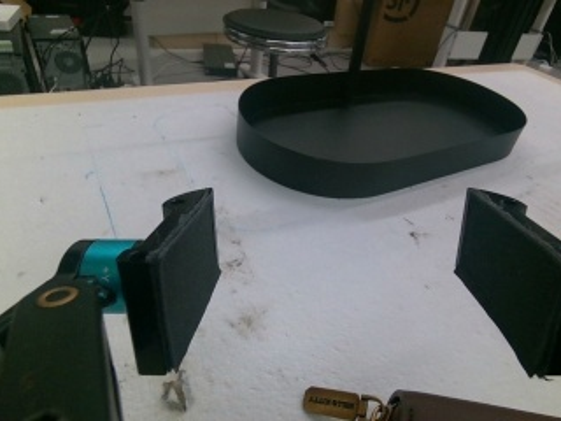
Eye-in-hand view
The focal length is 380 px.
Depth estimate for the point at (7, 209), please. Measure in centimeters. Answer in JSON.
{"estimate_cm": 23.0}
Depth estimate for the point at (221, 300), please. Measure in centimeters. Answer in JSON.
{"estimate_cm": 19.2}
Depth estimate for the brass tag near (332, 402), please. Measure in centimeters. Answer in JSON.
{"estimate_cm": 15.2}
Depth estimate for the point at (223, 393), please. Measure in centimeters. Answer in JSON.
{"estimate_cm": 15.7}
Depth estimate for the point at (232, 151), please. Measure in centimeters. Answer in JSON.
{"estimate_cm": 30.5}
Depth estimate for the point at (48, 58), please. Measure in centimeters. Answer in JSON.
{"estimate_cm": 134.1}
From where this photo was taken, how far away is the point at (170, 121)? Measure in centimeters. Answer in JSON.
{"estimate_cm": 33.2}
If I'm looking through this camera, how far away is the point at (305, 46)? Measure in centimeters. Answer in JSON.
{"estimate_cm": 109.4}
